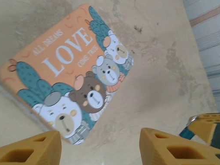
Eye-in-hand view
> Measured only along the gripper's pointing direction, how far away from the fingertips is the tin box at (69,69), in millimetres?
Roughly 130 millimetres.
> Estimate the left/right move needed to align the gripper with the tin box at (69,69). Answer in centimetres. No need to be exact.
Left 4 centimetres.
